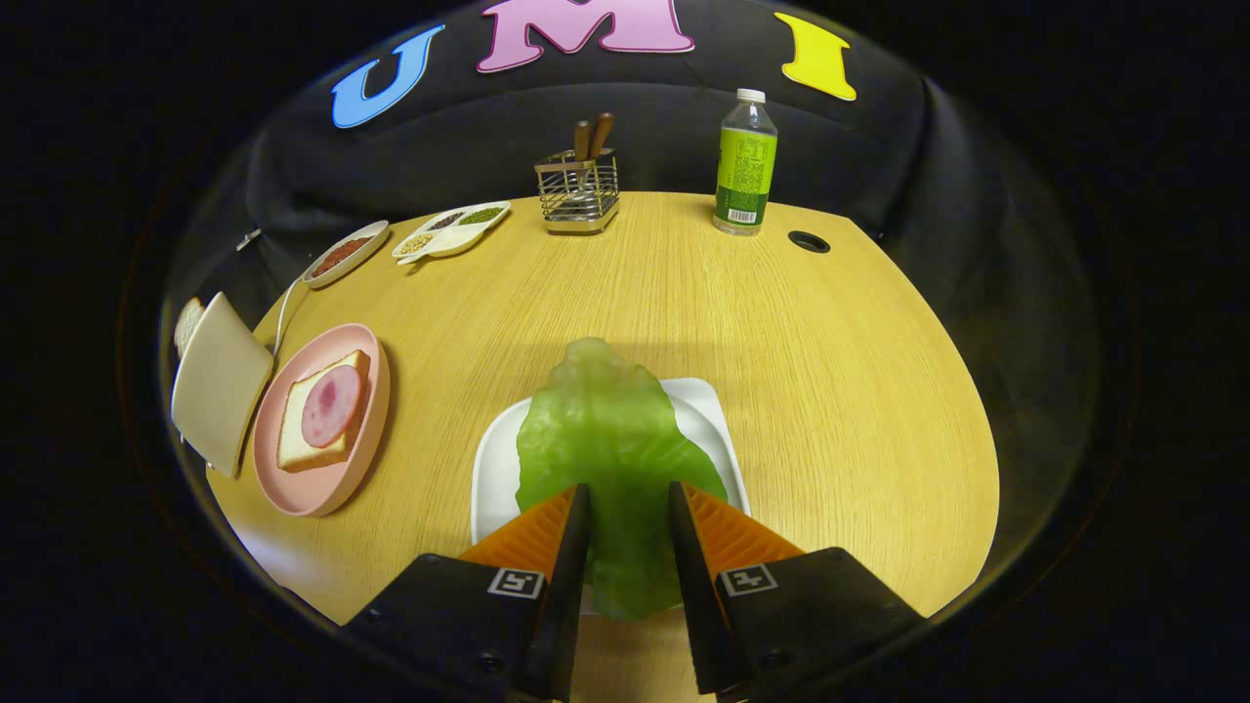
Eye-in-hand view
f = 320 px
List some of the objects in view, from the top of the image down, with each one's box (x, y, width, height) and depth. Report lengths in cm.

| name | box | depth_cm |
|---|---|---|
| green labeled bottle | [713, 89, 64, 146] | 22.7 |
| metal wire basket | [534, 148, 85, 85] | 32.3 |
| white divided plate | [392, 201, 119, 59] | 35.4 |
| white divided plate | [471, 378, 279, 236] | 17.9 |

